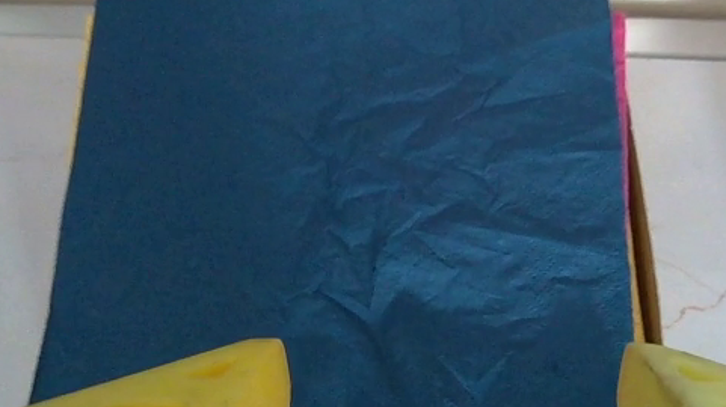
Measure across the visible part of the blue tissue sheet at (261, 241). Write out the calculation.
Real size: about 19.5 cm
Endpoints: (60, 245), (624, 236)
Apparent size = sqrt((624 - 60)^2 + (245 - 236)^2) = 564 px
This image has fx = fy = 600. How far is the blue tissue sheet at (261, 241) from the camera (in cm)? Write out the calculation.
Depth = focal length * real size / apparent size = 600 * 19.5 / 564 = 20.7 cm
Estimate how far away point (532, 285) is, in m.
0.199
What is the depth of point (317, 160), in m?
0.214
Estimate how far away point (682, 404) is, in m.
0.071
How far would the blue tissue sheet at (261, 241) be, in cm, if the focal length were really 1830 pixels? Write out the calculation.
Depth = focal length * real size / apparent size = 1830 * 19.5 / 564 = 63.3 cm
